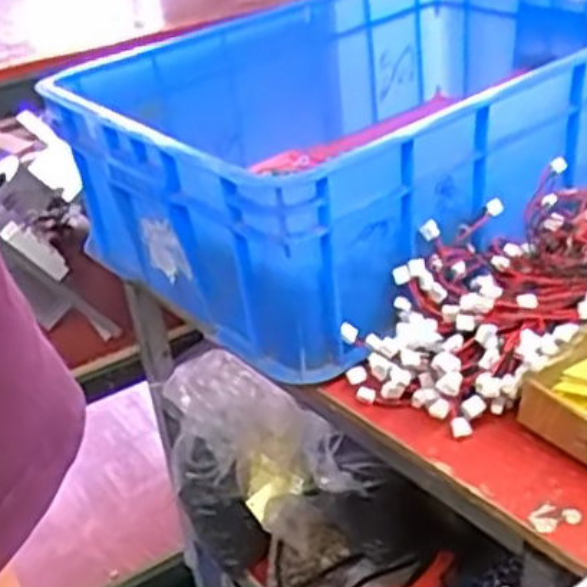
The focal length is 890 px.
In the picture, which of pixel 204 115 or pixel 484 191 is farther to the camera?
pixel 204 115

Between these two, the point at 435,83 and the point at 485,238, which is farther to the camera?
the point at 435,83

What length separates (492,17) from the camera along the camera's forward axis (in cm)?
108.9

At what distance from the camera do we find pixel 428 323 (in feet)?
2.457

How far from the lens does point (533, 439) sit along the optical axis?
0.674 m

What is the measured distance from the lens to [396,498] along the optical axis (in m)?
1.058

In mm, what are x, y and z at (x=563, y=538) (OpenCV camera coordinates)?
(188, 171, 608)

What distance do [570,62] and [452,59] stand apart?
1.184 ft

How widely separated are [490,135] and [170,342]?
525 millimetres

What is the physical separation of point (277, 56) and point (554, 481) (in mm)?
647

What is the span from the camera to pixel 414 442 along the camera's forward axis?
0.702 m

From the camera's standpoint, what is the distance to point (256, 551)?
1.130 m

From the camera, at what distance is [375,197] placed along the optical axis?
0.751 metres

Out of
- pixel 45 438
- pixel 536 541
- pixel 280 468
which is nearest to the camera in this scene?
pixel 45 438

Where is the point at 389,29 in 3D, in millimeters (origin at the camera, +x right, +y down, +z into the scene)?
(126, -343, 1182)

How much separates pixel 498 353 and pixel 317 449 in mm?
297

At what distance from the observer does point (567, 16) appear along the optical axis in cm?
102.6

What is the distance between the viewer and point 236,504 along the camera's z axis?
111.9 cm

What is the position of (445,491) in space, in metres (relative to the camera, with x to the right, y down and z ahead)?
(0.117, 0.153, 0.679)

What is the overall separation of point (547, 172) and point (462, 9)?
36.7 cm

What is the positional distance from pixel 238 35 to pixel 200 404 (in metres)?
0.424

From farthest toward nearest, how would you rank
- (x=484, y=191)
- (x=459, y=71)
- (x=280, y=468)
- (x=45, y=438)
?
1. (x=459, y=71)
2. (x=280, y=468)
3. (x=484, y=191)
4. (x=45, y=438)

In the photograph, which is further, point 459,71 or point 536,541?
point 459,71
